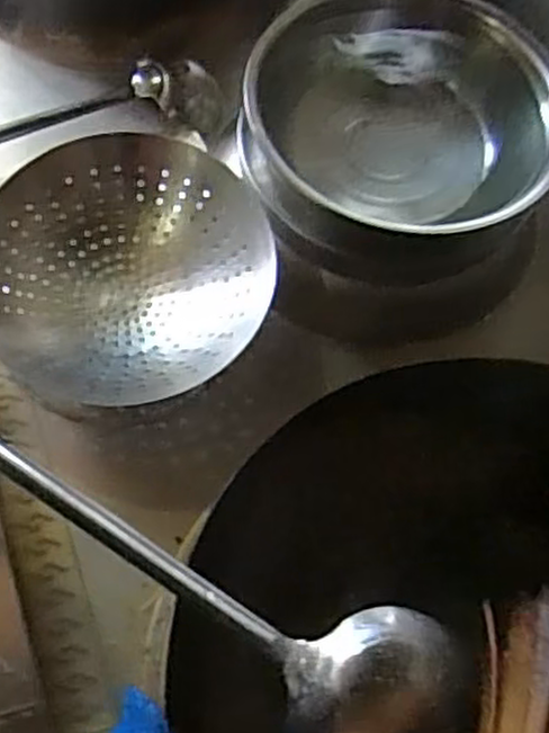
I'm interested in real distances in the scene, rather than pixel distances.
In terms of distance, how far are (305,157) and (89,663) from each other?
1.874 ft

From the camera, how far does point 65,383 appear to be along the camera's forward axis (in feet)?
2.642

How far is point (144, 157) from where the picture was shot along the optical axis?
880 mm

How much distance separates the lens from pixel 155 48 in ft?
3.249

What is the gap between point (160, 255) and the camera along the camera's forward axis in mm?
890

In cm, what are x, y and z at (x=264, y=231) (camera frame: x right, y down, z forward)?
(-1.5, -13.3, 84.0)

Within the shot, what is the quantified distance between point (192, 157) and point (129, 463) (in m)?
0.326

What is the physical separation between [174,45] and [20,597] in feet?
2.142

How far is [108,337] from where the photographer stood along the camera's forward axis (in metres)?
0.853

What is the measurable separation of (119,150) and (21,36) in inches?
10.67

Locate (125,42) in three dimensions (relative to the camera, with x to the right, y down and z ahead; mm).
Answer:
(-182, -386, 984)

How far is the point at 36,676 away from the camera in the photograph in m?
0.703

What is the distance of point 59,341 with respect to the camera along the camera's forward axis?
84.0cm

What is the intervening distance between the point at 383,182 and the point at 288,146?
0.118 m

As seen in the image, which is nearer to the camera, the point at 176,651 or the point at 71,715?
the point at 176,651

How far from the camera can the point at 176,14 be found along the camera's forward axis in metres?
0.971

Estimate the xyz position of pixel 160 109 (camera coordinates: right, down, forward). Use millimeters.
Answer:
(-138, -299, 969)

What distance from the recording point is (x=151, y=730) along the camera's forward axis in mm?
507

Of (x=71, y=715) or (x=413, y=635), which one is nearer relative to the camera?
(x=413, y=635)

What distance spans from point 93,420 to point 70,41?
1.581 ft
